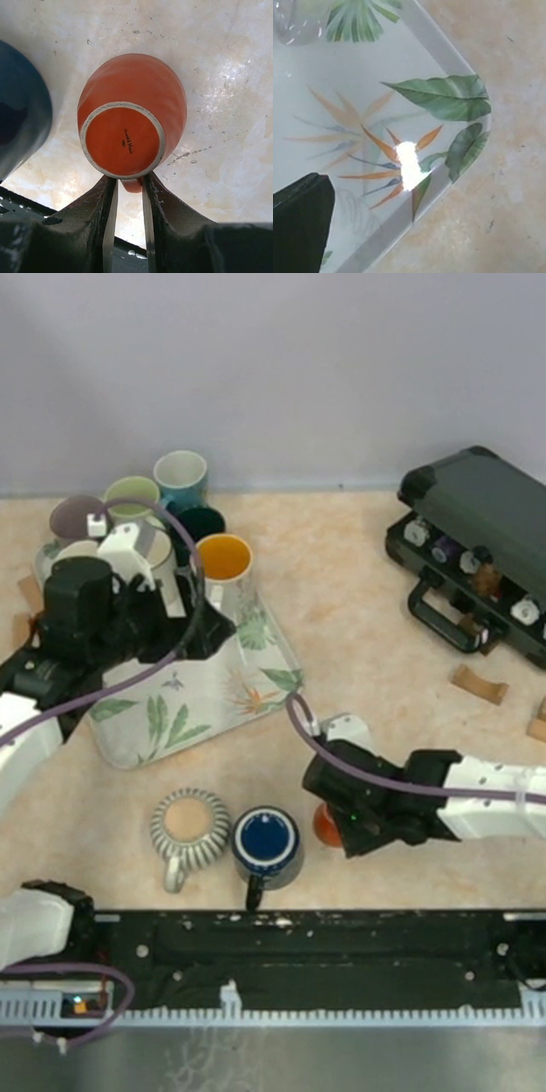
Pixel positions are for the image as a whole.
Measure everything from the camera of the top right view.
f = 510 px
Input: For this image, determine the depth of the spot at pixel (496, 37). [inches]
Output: That's 15.5 in.
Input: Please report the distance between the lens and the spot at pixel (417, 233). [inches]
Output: Looks like 14.0 in.
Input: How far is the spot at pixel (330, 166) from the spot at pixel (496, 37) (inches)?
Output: It comes to 6.4 in.
